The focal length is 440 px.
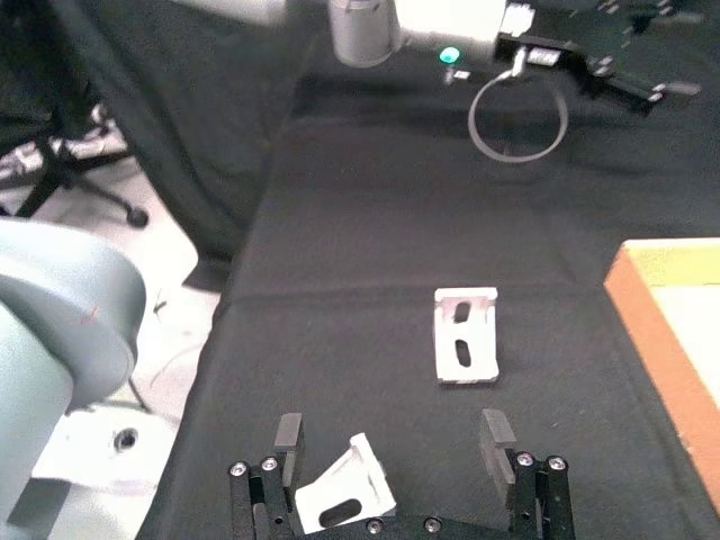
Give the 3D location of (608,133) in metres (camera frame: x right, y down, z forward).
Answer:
(0.259, -0.143, 0.457)

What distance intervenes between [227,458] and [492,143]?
0.373 meters

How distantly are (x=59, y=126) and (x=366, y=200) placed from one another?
1285 millimetres

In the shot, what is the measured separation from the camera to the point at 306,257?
346mm

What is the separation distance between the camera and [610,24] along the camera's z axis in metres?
0.339

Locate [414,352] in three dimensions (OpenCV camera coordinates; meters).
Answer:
(0.035, 0.052, 0.282)

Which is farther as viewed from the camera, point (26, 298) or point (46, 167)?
point (46, 167)

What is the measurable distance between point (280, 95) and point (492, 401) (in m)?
0.843

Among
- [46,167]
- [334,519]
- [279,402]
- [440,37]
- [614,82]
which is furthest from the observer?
[46,167]

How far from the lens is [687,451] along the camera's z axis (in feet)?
0.754

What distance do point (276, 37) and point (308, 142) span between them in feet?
1.683

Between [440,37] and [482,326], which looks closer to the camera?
[482,326]

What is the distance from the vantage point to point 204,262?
128.6 cm

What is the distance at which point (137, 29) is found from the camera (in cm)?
82.1

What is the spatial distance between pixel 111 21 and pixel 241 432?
0.873m

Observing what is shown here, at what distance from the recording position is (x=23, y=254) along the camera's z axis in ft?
0.934

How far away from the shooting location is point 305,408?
259 mm

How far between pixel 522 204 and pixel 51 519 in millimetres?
580

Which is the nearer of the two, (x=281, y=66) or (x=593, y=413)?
(x=593, y=413)

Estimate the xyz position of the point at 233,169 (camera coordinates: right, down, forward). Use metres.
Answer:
(-0.296, -0.240, 1.041)

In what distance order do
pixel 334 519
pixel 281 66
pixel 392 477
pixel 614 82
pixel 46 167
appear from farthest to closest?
pixel 46 167
pixel 281 66
pixel 614 82
pixel 392 477
pixel 334 519

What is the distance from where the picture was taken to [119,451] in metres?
0.679

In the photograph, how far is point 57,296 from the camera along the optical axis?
11.25 inches
